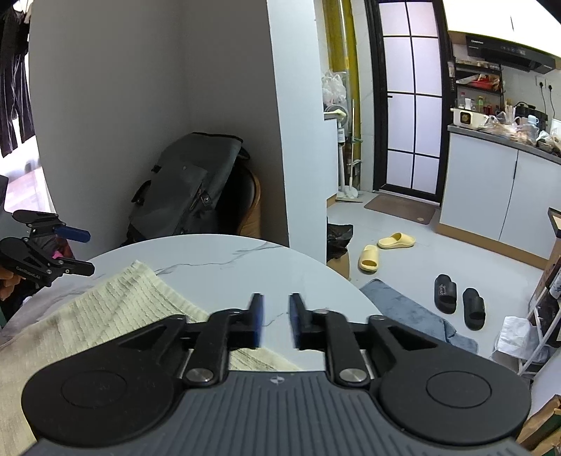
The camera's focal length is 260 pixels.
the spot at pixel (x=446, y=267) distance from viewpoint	132.9 centimeters
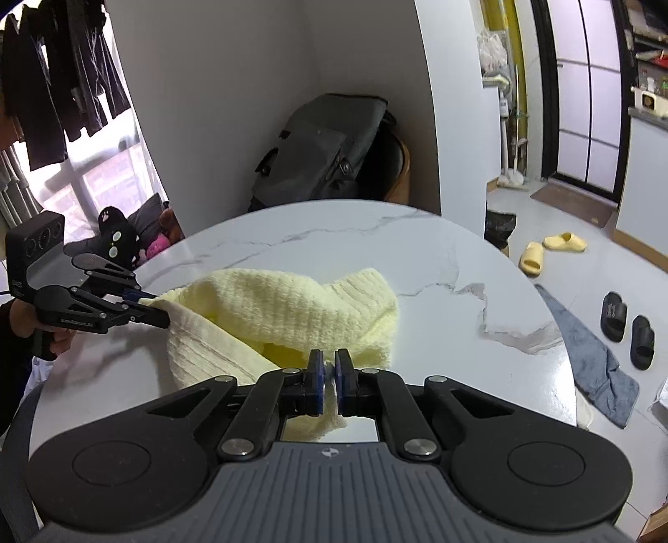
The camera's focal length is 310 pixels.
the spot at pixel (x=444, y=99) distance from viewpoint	63.3 centimeters
